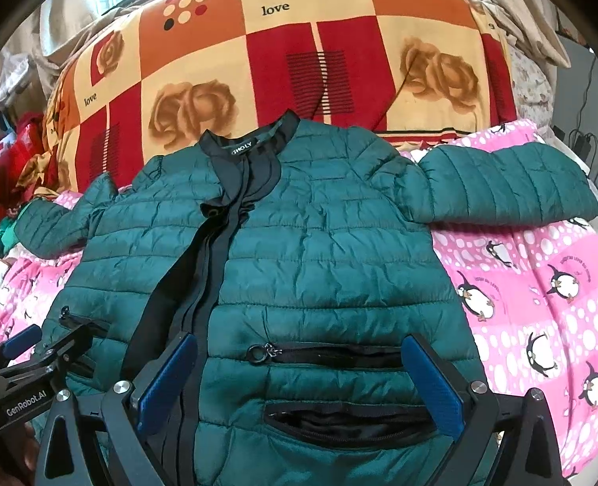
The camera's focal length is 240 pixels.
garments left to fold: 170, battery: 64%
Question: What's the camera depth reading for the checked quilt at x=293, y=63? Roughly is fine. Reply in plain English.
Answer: Looks like 36 cm.

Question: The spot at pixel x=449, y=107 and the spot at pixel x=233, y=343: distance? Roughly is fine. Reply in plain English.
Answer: They're about 52 cm apart.

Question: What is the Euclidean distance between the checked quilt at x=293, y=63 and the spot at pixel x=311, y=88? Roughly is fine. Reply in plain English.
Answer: I get 6 cm.

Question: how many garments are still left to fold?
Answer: There are 170 garments left to fold.

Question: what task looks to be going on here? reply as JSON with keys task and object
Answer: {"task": "handling or folding a laid-out garment", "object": "green padded jacket"}

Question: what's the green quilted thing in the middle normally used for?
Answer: It's a padded jacket, worn to keep warm.

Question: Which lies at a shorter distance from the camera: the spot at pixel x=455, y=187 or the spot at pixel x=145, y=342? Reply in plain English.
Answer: The spot at pixel x=145, y=342 is closer.

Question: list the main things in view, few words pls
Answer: green jacket, rose-patterned bedding, pink penguin fabric, gripper jaws

